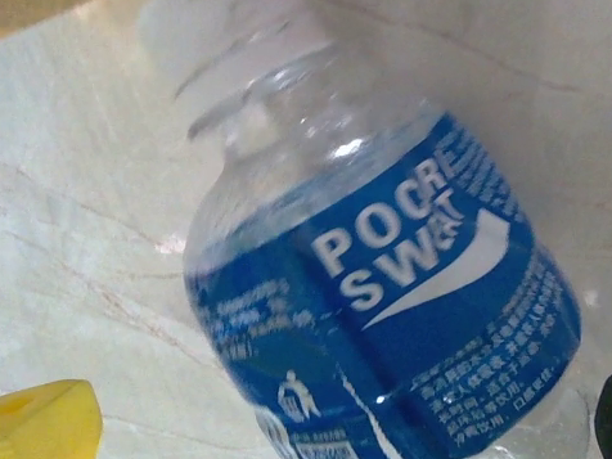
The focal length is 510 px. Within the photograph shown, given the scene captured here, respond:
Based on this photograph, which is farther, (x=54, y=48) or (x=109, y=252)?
(x=109, y=252)

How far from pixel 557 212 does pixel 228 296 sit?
0.083m

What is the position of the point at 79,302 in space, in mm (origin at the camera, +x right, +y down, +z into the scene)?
(-76, 24, 175)

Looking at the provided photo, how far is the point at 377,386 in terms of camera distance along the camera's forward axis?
0.073 metres

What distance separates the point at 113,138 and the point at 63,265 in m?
0.051

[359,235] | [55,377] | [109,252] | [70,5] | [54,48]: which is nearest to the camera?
[359,235]

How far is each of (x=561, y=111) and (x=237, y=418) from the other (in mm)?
137

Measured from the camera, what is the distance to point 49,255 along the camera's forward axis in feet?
0.561

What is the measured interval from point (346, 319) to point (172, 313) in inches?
4.15

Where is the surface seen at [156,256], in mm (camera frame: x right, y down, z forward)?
(-46, 8, 158)

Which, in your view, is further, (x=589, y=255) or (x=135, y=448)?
(x=135, y=448)

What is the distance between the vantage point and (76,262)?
0.169 m

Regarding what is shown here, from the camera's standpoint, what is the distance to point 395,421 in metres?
0.074

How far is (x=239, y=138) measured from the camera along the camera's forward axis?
5.34 inches

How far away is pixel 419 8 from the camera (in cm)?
11.1

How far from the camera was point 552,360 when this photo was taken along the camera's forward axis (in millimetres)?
73

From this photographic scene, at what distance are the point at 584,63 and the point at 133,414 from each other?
0.180 m

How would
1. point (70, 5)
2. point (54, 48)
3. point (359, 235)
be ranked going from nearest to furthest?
point (359, 235) < point (70, 5) < point (54, 48)

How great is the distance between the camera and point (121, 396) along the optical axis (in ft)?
0.610

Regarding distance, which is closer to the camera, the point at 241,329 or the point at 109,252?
the point at 241,329

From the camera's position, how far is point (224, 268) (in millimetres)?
82

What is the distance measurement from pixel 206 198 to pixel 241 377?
2.74 inches

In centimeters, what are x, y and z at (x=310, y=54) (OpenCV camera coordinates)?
(0.1, -4.3, 12.2)
